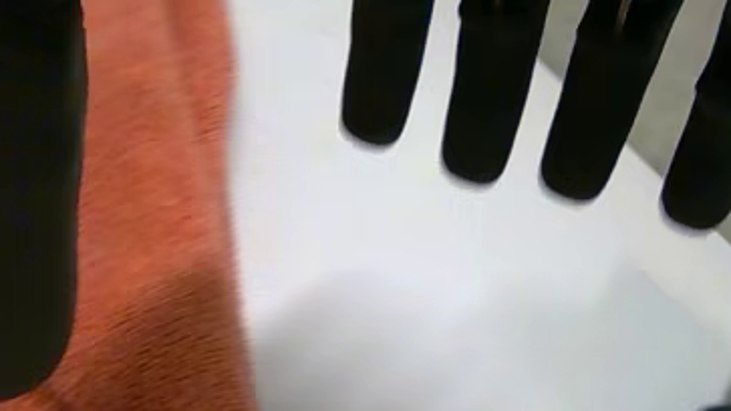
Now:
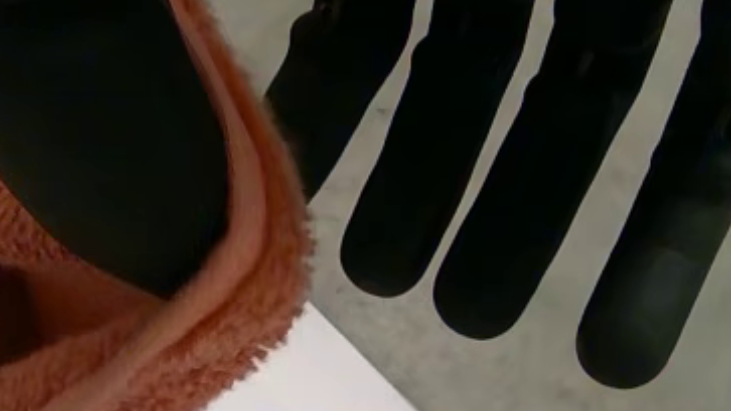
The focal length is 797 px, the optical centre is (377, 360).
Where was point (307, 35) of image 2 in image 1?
moved
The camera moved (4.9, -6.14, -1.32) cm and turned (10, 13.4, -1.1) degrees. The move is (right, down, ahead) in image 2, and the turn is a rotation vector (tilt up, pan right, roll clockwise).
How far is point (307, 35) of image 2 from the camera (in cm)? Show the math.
Match in image 1: it moved, so can't triangulate
Depth: about 12.9 cm
